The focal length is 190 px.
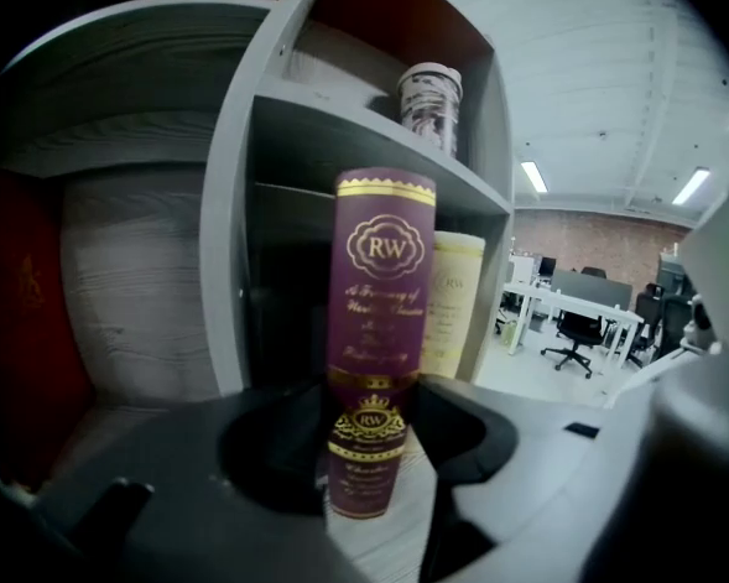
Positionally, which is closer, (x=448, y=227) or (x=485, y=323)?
(x=485, y=323)

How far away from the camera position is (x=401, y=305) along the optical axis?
0.08 m

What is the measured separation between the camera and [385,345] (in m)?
0.08

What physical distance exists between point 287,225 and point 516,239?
214.68 inches

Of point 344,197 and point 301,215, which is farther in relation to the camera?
point 301,215

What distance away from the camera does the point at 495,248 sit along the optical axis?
18.5cm

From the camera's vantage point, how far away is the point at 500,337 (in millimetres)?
2107

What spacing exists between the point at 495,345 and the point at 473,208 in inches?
91.52

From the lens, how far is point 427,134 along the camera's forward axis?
158mm

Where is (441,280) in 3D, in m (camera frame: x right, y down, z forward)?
(0.052, -0.007, 0.121)

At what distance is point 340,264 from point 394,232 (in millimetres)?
26

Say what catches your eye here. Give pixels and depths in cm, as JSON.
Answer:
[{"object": "dark purple book", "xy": [383, 290], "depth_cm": 7.5}]

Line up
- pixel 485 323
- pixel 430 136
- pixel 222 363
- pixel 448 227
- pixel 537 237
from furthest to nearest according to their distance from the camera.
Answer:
pixel 537 237 > pixel 448 227 > pixel 485 323 > pixel 430 136 > pixel 222 363

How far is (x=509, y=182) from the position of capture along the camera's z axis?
161mm

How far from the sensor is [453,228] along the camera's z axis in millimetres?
233

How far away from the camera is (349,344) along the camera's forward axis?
8.0cm

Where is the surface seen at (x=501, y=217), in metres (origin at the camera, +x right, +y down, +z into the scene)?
(0.156, -0.084, 0.174)

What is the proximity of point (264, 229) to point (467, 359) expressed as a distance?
0.29 meters
